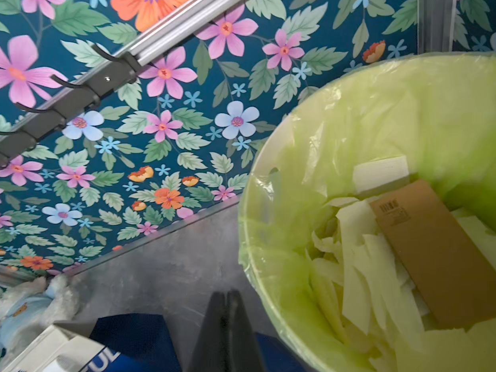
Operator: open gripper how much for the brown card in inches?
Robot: 2.8
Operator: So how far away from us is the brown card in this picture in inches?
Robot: 10.3
